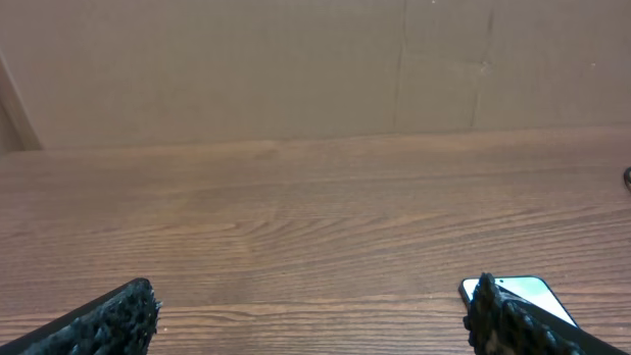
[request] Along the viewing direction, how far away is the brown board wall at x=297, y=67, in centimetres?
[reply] 56.4 centimetres.
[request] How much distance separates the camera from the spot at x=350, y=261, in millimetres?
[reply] 339 millimetres.
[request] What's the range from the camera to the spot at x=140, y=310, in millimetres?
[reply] 88 millimetres.
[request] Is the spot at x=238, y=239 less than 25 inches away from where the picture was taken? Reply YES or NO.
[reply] YES.
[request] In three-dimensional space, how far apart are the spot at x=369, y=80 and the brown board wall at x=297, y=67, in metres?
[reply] 0.125 metres.
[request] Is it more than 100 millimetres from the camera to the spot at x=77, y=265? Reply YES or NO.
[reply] YES.
